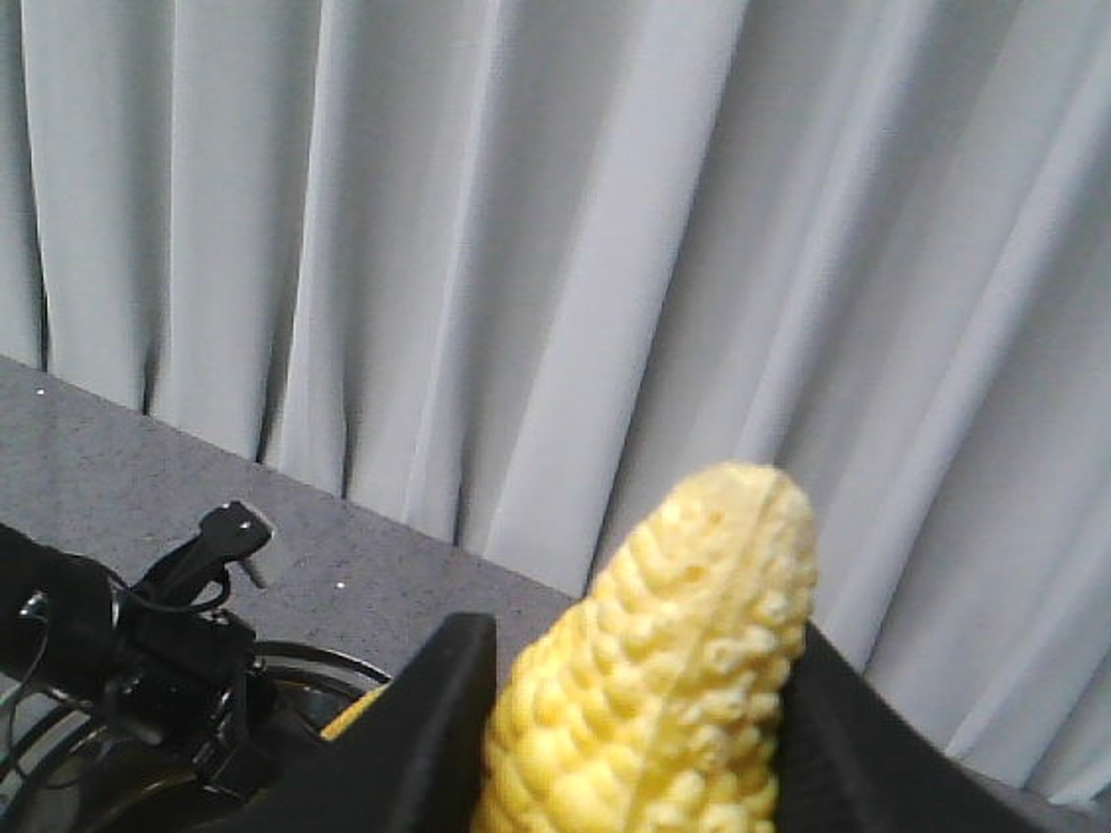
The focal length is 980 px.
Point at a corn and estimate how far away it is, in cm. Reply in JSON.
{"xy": [623, 828], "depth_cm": 8.9}
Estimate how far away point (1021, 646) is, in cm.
77.0
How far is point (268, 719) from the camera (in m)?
0.49
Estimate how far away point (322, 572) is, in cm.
84.3
